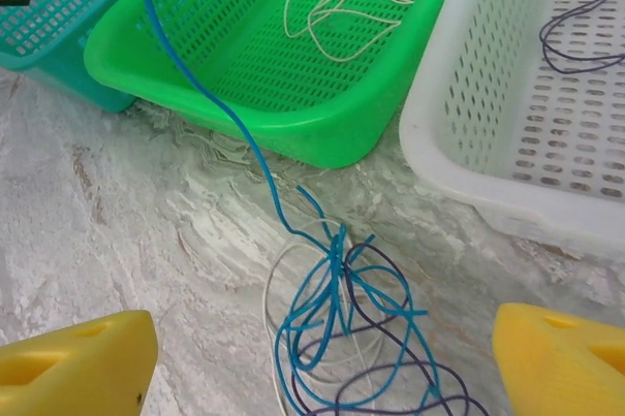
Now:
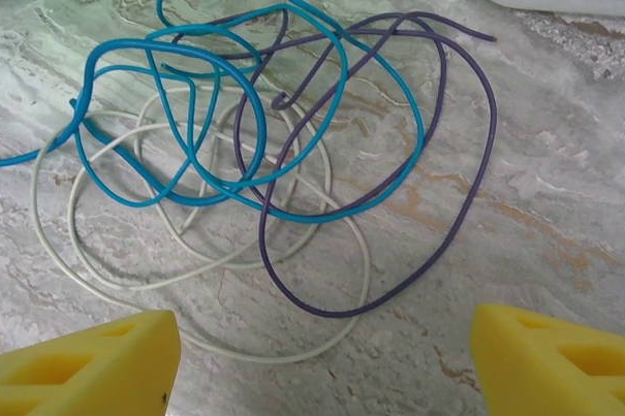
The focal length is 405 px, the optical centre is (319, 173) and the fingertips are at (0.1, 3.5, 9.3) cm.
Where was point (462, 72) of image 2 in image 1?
[471, 265]
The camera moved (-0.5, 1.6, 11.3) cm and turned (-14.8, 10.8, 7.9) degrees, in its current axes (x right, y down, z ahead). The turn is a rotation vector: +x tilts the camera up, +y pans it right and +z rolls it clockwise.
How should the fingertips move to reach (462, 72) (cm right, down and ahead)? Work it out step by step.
Match in image 1: (471, 265)
Lens distortion: small
Without the rotation = (471, 265) rotated by (14.8, -10.8, -7.9) degrees = (390, 142)
Parallax in x = 390 - 462 = -72 px
Pixels from centre = 390 - 319 = 71 px
Depth = (focal length * move right - pixels from centre * move ahead) / parallax = (405 * (-0.5) - 71 * 11.3) / (-72) = (-202.5 - 802.3) / (-72) = -1004.8 / (-72) = 14.0 cm
Right of the camera = (x - centre x) * depth / focal length = (462 - 319) * 14.0 / 405 = 4.9 cm
Down from the camera = (y - centre y) * depth / focal length = (72 - 173) * 14.0 / 405 = -3.5 cm
From the fingertips = (right, down, depth) - fingertips = (4.9, -3.5, 14.0) - (0.1, 3.5, 9.3) = (4.8, -7.0, 4.7) cm
Is that point where the fingertips would close? no
